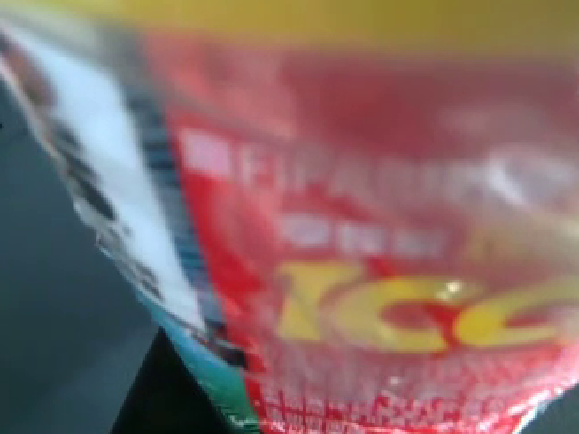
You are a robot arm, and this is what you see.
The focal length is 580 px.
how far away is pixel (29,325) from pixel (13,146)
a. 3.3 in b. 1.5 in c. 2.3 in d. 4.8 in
d
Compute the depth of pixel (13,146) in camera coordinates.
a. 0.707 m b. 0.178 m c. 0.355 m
c
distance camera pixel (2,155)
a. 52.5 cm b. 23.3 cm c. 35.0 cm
c
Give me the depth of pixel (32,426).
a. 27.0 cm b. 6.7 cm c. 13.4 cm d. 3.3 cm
a
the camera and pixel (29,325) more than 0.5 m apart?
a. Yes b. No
b
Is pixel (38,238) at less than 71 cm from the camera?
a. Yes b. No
a
